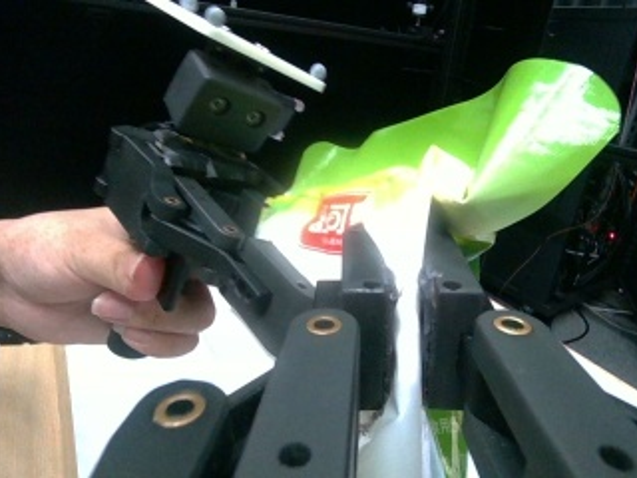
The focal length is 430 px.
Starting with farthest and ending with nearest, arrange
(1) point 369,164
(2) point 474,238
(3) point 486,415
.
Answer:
(1) point 369,164 > (2) point 474,238 > (3) point 486,415

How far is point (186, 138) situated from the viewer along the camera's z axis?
0.640ft

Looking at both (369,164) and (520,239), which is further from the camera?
(520,239)

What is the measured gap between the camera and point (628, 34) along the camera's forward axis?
4.351 feet

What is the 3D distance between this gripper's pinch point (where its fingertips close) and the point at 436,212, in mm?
22

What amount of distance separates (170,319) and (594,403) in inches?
7.40

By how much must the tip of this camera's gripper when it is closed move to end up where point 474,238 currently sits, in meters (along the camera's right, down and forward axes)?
(0.029, -0.007, 0.013)

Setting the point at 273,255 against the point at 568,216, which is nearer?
the point at 273,255

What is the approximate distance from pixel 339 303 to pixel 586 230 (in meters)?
1.952

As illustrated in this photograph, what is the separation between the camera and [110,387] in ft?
1.303

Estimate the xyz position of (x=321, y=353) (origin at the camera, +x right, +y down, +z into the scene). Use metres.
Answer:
(0.001, 0.016, 0.062)

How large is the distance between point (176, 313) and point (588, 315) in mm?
2061

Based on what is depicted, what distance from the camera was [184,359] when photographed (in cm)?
43.4

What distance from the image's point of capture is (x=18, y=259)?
0.203 metres

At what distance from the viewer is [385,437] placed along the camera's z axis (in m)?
0.075

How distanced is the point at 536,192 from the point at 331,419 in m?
0.086

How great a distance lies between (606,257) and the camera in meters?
1.810

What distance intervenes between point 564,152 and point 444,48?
5.019 feet

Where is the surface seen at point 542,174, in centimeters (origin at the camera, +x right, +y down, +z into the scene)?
(5.7, -1.7, 10.6)

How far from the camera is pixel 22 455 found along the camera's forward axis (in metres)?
0.341

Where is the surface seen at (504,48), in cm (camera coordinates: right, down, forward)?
(68.4, -69.8, 153.4)

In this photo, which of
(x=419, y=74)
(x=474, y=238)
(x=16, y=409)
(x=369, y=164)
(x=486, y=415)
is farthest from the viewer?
(x=419, y=74)

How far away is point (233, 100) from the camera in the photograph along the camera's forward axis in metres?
0.190

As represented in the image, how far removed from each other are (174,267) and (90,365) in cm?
31.2

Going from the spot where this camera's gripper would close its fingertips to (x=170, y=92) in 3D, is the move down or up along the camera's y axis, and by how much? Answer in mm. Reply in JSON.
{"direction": "up", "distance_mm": 70}

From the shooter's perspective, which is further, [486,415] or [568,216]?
[568,216]

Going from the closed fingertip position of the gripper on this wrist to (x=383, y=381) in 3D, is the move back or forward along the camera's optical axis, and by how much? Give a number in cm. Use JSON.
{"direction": "back", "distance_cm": 3.2}
